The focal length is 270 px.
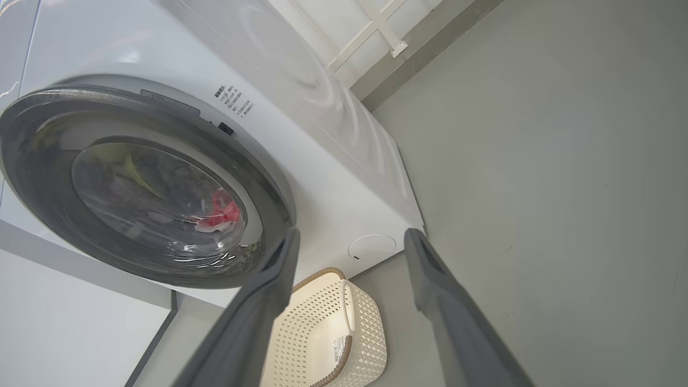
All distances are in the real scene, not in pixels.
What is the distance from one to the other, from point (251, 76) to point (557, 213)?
1.670 feet

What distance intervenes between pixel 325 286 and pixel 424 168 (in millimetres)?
387

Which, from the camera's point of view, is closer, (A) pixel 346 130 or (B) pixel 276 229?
(B) pixel 276 229

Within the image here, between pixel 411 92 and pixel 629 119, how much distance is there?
25.16 inches

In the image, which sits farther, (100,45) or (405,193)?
(405,193)

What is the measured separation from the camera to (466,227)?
52.4cm

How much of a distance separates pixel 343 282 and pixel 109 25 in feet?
1.574

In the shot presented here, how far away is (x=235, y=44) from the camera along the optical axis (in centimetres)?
35.3

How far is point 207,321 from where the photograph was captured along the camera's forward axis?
1.114 meters

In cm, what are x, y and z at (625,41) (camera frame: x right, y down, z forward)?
(55.2, -29.2, 47.9)

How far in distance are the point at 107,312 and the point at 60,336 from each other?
245mm

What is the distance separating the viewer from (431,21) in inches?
38.47

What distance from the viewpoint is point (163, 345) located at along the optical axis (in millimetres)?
1374

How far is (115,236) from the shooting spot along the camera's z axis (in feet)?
1.687

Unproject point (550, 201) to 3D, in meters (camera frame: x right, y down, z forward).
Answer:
(0.351, 0.018, 0.437)

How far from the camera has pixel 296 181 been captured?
17.13 inches

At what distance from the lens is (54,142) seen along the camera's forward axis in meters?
0.348

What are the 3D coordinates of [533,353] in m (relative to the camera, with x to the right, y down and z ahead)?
(0.259, 0.220, 0.345)

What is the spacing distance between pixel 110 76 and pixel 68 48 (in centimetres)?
5.1

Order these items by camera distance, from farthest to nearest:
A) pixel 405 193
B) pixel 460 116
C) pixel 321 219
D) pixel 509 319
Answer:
pixel 460 116, pixel 405 193, pixel 321 219, pixel 509 319

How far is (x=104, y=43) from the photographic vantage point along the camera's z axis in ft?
0.961

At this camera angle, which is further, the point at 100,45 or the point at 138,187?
the point at 138,187

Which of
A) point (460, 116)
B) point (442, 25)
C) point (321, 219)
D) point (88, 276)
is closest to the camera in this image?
point (321, 219)
